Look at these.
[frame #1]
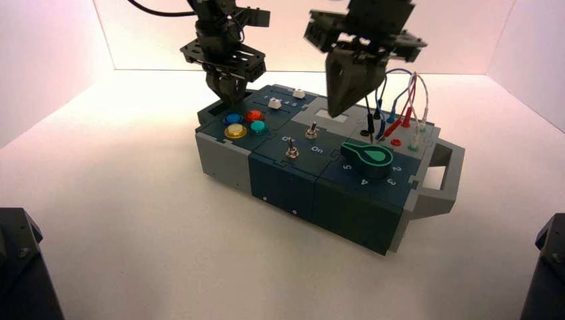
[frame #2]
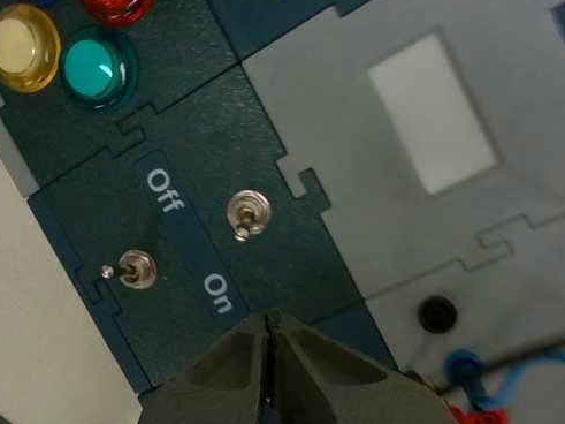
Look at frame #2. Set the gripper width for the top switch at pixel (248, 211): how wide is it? Width-wise, the top switch at pixel (248, 211) comes in at 17 millimetres.
